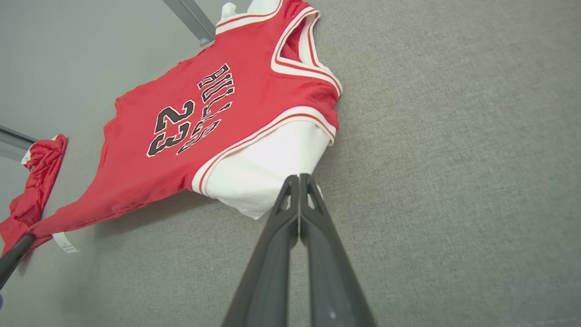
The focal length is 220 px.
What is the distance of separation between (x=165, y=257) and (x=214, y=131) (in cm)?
16.1

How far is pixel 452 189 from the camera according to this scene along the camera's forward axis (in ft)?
0.569

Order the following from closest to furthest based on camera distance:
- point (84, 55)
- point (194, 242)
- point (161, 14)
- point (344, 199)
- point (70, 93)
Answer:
point (344, 199), point (194, 242), point (161, 14), point (84, 55), point (70, 93)

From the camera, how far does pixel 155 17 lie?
2.190 ft

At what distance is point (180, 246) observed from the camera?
0.855ft

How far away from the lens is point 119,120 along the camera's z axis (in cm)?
41.9

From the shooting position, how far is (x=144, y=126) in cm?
36.8

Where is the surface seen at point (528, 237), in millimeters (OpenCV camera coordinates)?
(167, 52, 147)

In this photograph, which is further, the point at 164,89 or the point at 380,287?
the point at 164,89

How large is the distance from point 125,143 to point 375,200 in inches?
15.66

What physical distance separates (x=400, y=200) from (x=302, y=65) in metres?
0.167

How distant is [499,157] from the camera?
0.552 feet

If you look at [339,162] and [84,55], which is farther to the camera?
[84,55]

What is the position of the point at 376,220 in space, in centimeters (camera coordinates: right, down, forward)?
(7.3, 4.9, 18.8)

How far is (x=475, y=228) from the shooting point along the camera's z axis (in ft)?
0.528

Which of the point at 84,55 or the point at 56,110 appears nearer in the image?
the point at 84,55

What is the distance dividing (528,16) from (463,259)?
0.787 ft

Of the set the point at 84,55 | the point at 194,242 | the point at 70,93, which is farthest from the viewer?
the point at 70,93

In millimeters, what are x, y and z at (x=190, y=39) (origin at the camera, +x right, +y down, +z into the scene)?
(-331, -412, 743)

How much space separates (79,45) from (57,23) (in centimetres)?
7.8

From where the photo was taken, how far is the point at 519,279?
0.472ft

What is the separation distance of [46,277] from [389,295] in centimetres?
55.9

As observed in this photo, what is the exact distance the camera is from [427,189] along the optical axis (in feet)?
0.591
